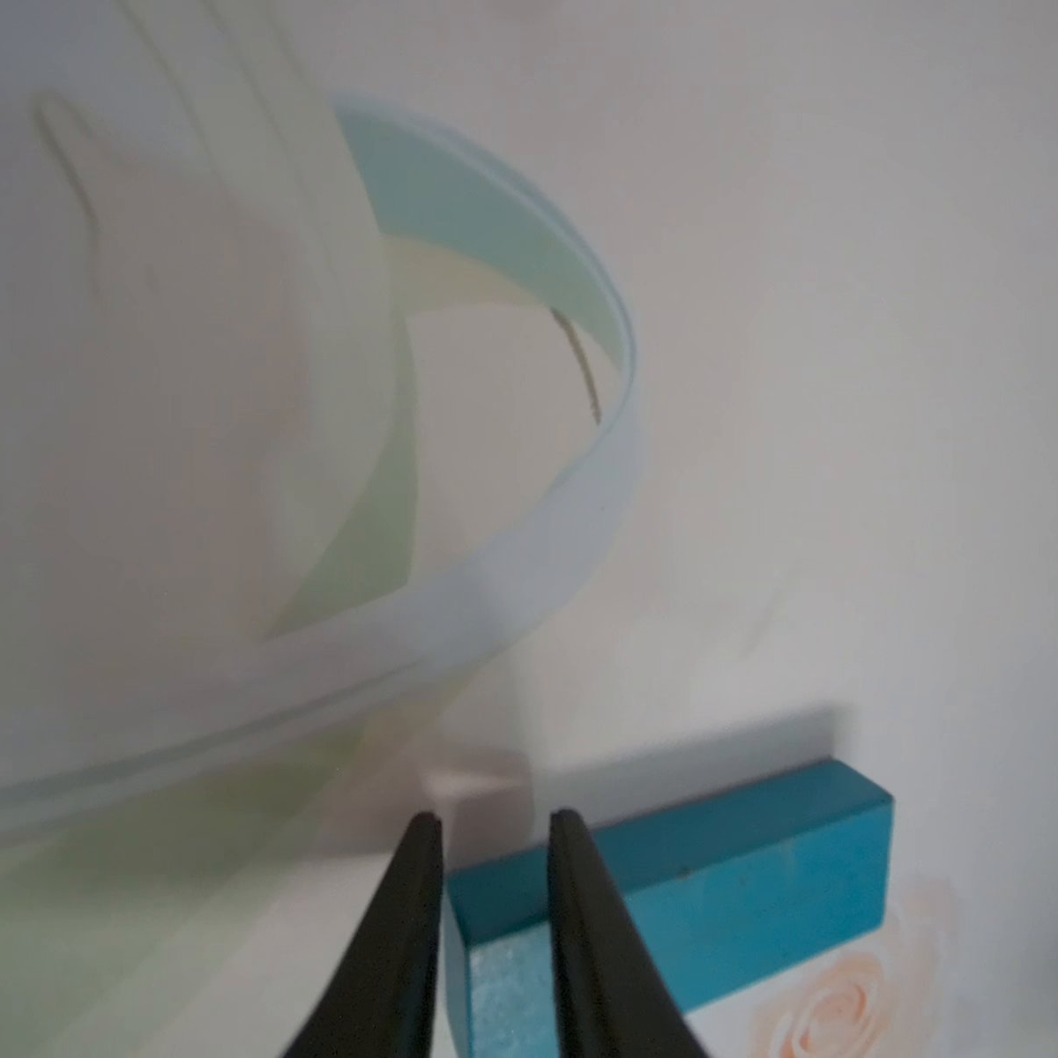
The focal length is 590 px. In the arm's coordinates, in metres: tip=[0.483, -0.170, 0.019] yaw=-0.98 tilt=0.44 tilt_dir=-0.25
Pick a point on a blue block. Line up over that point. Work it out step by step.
Blue block: pixel (752, 872)
Going straight down, the gripper lands at: (490, 818)
Offset right in the image ≈ 0.047 m
Offset up in the image ≈ -0.013 m
Image right, in the arm's axes = (cos(yaw), sin(yaw)) = (cos(-0.98), sin(-0.98)) = (0.557, -0.830)
Image up, in the arm's axes = (-sin(yaw), cos(yaw)) = (0.830, 0.557)
Move = offset right * image right + offset up * image up = 0.047 * (0.557, -0.830) + (-0.013) * (0.830, 0.557) = (0.015, -0.046) m
Goal = tip + move = (0.483, -0.170) + (0.015, -0.046) = (0.498, -0.216) m
Length of the move = sqrt(0.015^2 + (-0.046)^2) = 0.048 m
Lined up before moving (within 0.02 m)? 0.048 >= 0.02, so no
